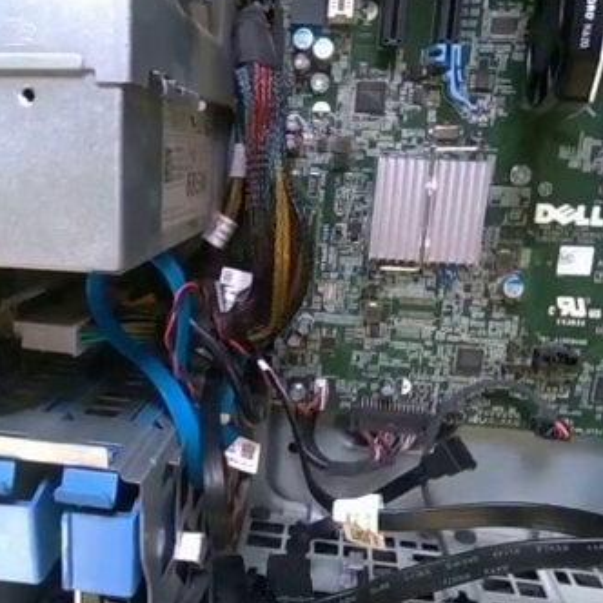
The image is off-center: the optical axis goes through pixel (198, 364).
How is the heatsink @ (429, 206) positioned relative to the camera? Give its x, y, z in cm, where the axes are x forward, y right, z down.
(28.4, 9.1, -6.3)
